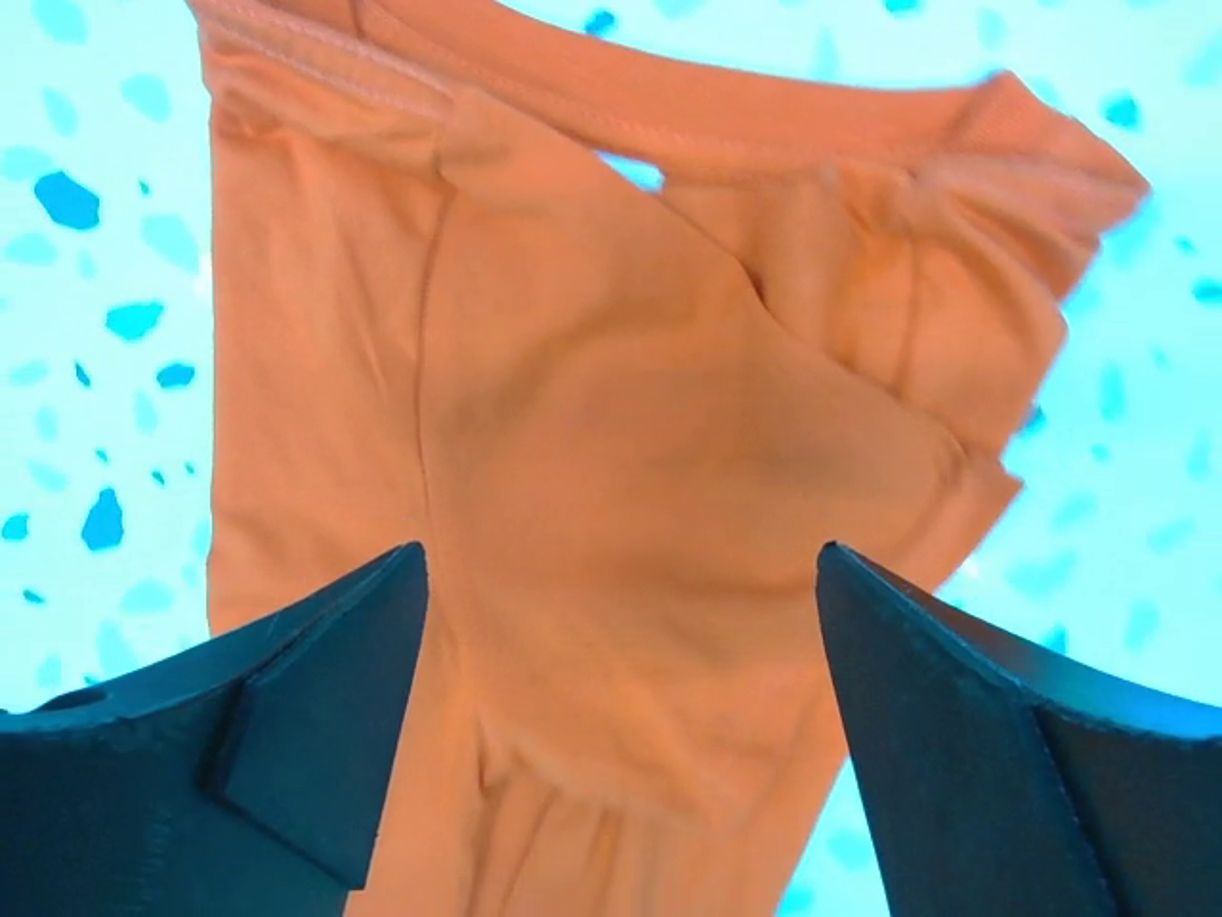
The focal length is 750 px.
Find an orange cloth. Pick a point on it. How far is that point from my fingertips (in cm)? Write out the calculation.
Where the fingertips would meet: pixel (619, 560), depth ~ 14.9 cm
Orange cloth: pixel (621, 396), depth ~ 22.6 cm
Ahead = object depth - fingertip depth = 22.6 - 14.9 = 7.7 cm
Right of the fingertips ~ 0.0 cm
Down from the fingertips ~ -4.0 cm
Distance = sqrt(ahead**2 + right**2 + down**2) = sqrt(7.7**2 + 0.0**2 + (-4.0)**2) = 8.7 cm
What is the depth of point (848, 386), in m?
0.221
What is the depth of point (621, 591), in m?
0.242
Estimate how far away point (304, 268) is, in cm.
22.3
